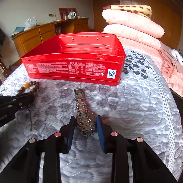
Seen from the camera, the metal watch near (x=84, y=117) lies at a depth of 12.0 cm.
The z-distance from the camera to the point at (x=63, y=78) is 18.1 cm.
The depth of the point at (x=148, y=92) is 16.3 cm.
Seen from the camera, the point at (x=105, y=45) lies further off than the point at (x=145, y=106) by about 17.1 cm.
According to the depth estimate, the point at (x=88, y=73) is 16.3 cm from the camera.
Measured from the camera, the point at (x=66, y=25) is 168.5 cm away.
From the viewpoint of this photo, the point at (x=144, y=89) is 17.0 cm away.
